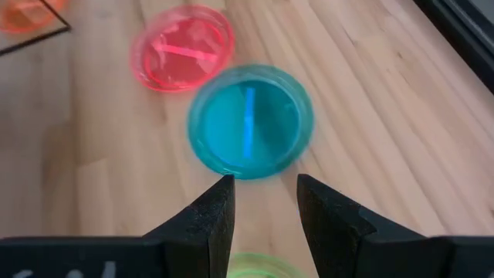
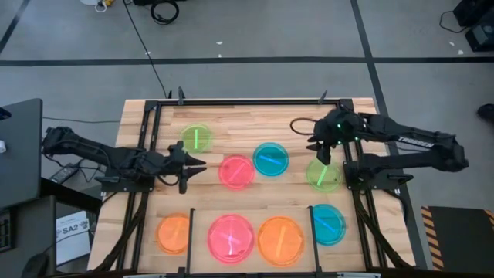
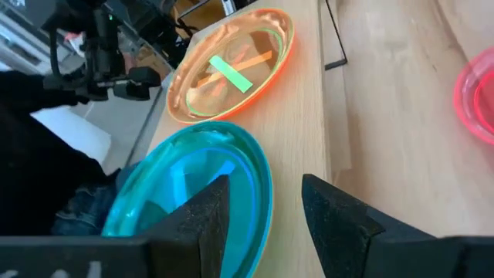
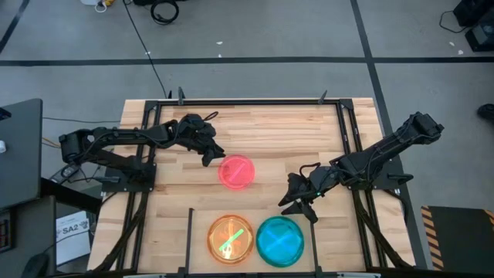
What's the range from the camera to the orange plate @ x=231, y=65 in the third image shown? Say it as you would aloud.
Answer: Twenty-seven centimetres.
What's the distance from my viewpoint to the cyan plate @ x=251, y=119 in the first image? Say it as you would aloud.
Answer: Thirty-three centimetres.
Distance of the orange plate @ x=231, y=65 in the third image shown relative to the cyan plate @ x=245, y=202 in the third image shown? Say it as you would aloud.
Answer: Sixteen centimetres.
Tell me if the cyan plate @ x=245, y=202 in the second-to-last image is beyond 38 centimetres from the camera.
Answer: No.
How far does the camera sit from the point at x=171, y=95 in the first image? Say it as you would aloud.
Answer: Thirty-six centimetres.
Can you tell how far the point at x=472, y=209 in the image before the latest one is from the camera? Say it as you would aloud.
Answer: Twenty-two centimetres.
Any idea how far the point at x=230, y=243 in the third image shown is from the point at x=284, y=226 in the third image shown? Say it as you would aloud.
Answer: Four centimetres.
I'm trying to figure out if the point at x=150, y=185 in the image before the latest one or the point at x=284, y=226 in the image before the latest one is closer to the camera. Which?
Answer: The point at x=284, y=226 in the image before the latest one.
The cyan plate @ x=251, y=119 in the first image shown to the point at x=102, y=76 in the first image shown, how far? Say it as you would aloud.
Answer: Twenty-five centimetres.
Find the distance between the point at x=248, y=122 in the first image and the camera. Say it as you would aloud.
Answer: Thirty-three centimetres.
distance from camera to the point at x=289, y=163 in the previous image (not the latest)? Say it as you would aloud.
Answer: Seventeen centimetres.
